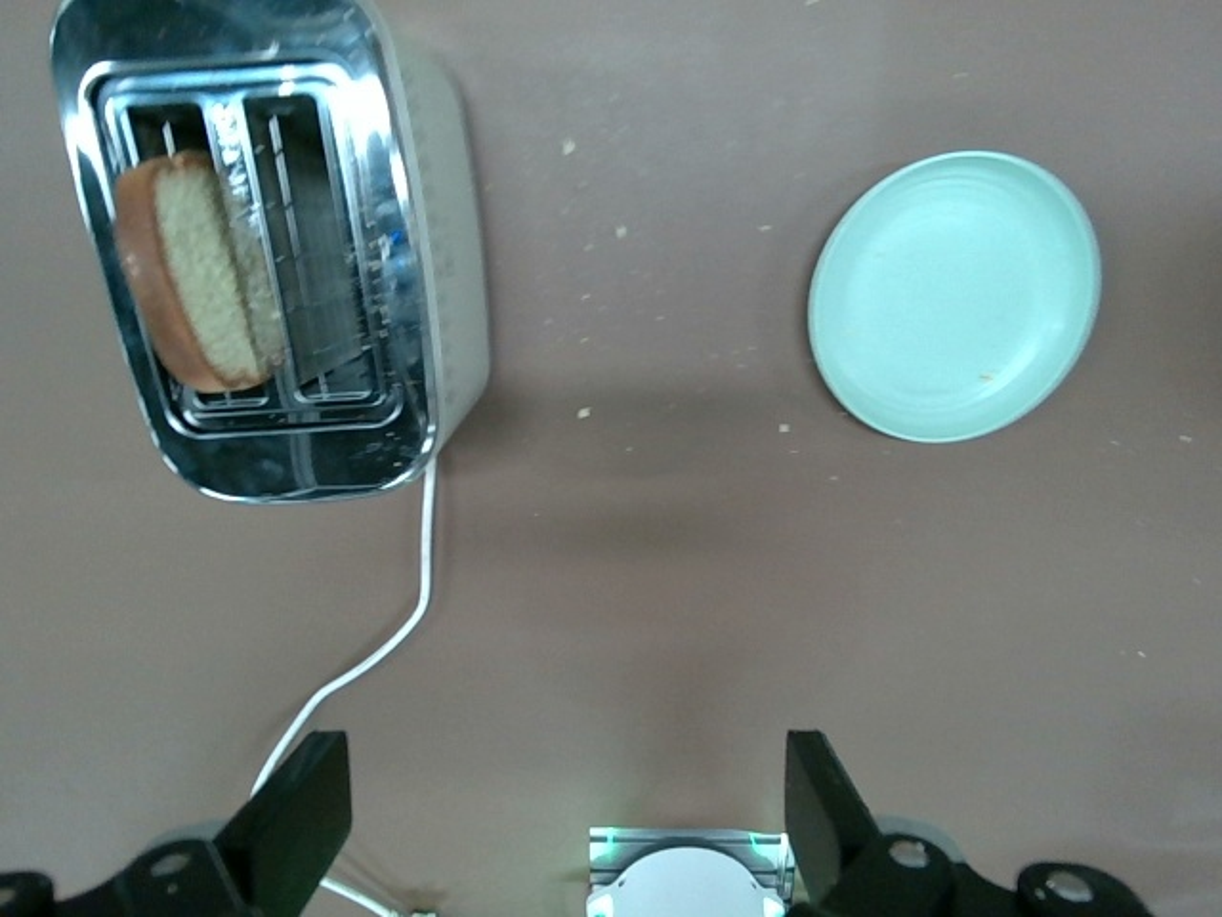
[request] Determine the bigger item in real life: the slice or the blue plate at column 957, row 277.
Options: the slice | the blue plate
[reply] the blue plate
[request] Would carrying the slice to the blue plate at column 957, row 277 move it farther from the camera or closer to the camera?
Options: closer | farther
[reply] farther
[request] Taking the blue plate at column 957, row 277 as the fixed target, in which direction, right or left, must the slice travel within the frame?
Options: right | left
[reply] right
